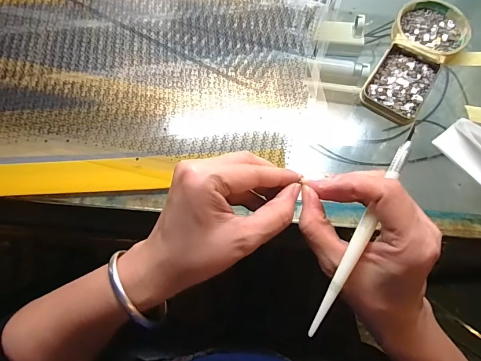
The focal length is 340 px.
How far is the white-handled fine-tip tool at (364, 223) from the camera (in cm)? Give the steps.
Edges: (415, 125), (309, 337)
Actual span across the view ≈ 15.3 cm
Span in pixels = √((415 - 309)² + (337 - 125)²) = 237 px
Distance = focal length × actual span / span in pixels = 340 × 15.3 / 237 = 21.9 cm
